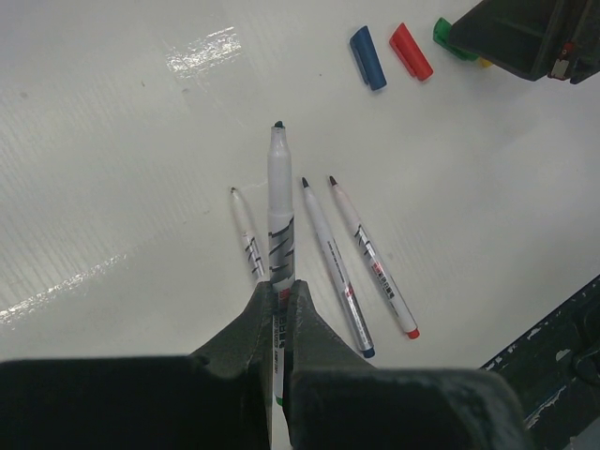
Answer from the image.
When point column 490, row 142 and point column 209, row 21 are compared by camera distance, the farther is point column 490, row 142.
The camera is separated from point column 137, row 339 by 21.7 centimeters.
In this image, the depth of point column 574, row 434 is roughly 33.3 centimeters.
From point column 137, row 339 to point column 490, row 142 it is 29.7 centimeters.
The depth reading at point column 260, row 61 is 23.4 centimeters.
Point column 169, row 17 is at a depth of 21.5 centimeters.
